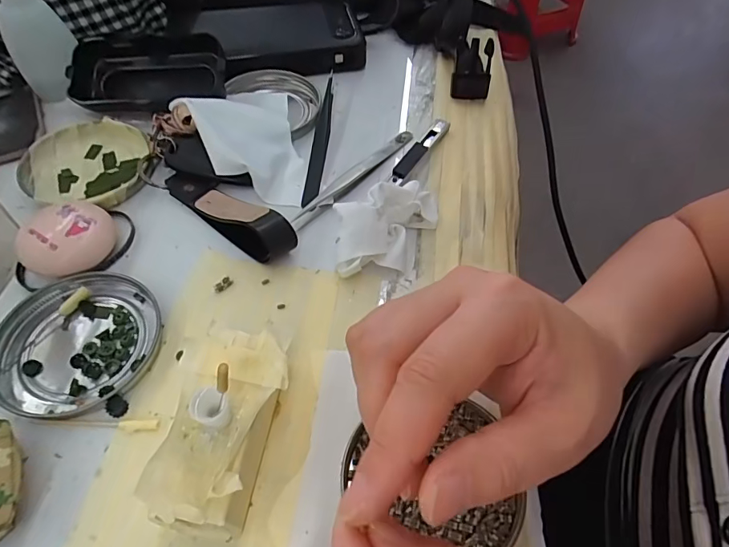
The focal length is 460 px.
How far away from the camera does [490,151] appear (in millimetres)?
332

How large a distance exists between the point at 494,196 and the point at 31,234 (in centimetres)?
27.7

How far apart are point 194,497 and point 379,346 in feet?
0.312

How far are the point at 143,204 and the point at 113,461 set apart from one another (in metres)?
0.159

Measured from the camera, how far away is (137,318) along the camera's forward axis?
254mm

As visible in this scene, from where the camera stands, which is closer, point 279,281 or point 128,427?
point 128,427

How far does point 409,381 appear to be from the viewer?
0.132 metres

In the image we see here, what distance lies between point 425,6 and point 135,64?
0.257 m

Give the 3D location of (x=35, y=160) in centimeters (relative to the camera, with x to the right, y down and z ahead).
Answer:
(-21.9, -7.5, 31.5)

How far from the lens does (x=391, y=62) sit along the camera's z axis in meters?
0.405

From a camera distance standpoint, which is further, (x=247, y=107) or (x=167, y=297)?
(x=247, y=107)

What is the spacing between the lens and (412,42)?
41.7 centimetres

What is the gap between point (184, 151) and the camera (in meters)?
0.302

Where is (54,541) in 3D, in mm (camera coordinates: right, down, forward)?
(-129, 112, 196)

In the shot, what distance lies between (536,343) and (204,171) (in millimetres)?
237

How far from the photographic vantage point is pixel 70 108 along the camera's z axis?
0.343 m

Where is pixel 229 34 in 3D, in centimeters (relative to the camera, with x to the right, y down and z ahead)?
(-11.2, -19.9, 38.7)

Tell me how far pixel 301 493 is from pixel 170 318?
119 mm

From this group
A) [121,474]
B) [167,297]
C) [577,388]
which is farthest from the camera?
[167,297]

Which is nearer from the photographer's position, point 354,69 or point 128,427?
point 128,427

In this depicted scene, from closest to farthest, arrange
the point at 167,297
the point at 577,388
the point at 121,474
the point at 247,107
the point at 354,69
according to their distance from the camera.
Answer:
1. the point at 577,388
2. the point at 121,474
3. the point at 167,297
4. the point at 247,107
5. the point at 354,69

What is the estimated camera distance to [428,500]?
0.389 feet

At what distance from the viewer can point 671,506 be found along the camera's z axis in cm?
24.7
